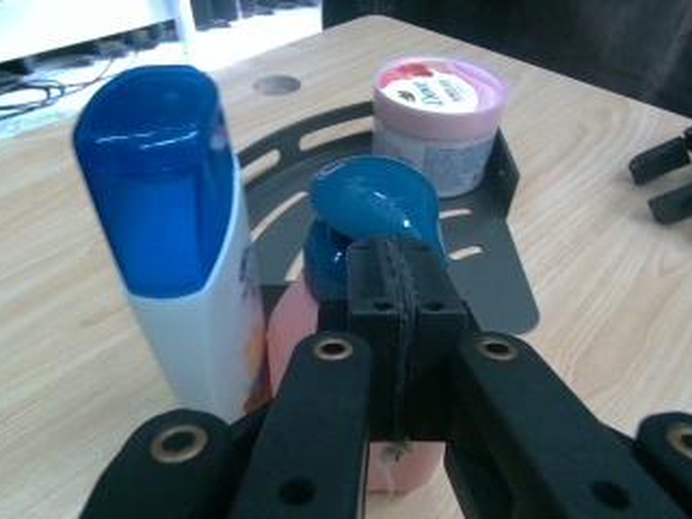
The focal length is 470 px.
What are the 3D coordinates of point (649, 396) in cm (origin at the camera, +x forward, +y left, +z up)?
(24.4, -15.9, -7.2)

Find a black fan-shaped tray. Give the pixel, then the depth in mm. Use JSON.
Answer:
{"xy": [498, 293], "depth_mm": 291}

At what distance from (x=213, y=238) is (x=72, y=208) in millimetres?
282

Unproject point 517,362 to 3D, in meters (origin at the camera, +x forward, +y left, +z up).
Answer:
(0.072, -0.026, -0.016)

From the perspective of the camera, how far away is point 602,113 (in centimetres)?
46.5

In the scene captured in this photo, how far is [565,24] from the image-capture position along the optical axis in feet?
4.092

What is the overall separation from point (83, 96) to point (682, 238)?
1.950 metres

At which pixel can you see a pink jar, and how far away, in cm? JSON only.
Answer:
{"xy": [437, 107], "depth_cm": 31.4}

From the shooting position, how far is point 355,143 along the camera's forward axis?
0.404 m

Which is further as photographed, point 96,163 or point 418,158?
point 418,158

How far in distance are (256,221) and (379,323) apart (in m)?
0.266

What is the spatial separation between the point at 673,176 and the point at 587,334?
21.0 centimetres

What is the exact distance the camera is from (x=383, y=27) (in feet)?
2.057

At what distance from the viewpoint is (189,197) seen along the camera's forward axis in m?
0.109

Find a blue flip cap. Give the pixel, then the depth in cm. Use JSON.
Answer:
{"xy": [381, 200], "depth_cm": 12.7}

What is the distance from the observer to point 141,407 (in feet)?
0.765

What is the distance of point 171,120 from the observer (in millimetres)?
107

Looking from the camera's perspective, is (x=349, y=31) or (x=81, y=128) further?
(x=349, y=31)

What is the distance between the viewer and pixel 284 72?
51.9cm

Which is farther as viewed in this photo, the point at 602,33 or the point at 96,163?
the point at 602,33
